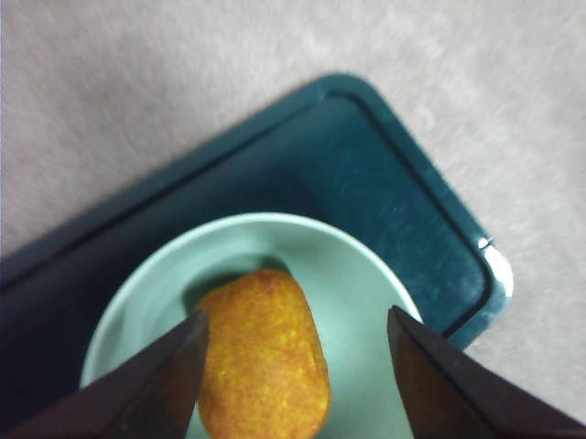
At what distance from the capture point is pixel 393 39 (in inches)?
10.25

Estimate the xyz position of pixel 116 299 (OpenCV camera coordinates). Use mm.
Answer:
(-64, 28, 146)

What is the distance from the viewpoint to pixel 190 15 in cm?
23.7

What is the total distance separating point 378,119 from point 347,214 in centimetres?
6.1

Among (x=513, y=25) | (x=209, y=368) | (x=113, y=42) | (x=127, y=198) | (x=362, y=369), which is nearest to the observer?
(x=209, y=368)

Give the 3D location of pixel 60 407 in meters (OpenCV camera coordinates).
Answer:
(-0.043, 0.034, 0.075)

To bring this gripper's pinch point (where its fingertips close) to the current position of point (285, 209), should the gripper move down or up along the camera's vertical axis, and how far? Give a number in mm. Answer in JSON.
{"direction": "up", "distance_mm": 35}

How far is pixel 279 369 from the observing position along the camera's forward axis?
153 mm

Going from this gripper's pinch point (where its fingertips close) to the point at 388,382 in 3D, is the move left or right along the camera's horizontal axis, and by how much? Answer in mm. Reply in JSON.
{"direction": "right", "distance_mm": 35}

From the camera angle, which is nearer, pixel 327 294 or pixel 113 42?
pixel 327 294

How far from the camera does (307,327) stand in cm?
16.5

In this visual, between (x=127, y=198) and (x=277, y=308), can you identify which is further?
(x=127, y=198)

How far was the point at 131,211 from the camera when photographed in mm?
203

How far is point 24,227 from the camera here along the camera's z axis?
0.636ft

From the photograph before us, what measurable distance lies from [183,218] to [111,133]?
0.058 meters

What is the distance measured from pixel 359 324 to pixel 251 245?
0.060 metres

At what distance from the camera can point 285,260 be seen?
0.199 metres

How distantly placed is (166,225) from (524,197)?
0.208 metres

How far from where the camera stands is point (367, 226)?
226 millimetres

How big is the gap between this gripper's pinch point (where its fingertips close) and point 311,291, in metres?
0.076

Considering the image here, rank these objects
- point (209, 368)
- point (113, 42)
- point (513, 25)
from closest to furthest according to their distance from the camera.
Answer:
1. point (209, 368)
2. point (113, 42)
3. point (513, 25)

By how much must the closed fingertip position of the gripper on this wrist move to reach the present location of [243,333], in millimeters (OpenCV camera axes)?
(-22, 12, 31)

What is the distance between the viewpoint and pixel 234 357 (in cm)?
15.1

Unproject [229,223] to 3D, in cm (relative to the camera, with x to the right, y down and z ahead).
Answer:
(-2.8, 0.1, 16.6)

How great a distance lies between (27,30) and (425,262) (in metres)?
0.244

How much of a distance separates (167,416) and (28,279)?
0.132 m
